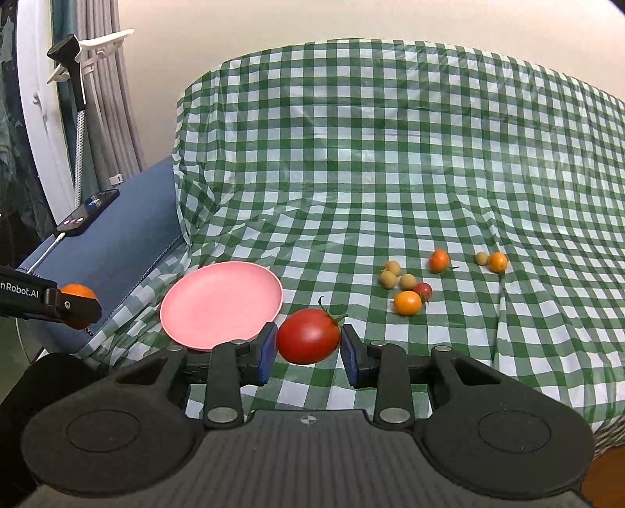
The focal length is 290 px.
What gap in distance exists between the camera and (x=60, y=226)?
1.212 feet

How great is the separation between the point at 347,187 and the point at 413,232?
0.22m

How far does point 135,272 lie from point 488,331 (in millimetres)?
585

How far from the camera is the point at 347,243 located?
1.895 feet

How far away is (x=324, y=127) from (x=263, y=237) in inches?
13.05

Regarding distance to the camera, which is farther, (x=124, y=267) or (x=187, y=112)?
(x=187, y=112)

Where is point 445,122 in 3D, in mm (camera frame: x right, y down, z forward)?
(358, -365, 648)

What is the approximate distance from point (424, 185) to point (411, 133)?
0.466ft

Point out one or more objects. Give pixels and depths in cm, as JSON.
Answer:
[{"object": "checked cloth", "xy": [391, 176], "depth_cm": 70.2}, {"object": "tomato", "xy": [309, 335], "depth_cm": 12.3}]

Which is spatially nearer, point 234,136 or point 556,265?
point 556,265

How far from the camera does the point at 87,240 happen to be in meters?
0.37

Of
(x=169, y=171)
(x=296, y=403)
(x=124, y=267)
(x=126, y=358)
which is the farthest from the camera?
(x=169, y=171)

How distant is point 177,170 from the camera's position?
0.61m

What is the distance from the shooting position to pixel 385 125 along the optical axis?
675mm

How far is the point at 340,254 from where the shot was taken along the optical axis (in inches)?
21.92

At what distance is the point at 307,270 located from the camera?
1.723 ft

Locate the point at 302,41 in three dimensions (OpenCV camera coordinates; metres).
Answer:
(-0.021, -0.674, 0.711)

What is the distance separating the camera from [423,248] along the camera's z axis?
1.796ft
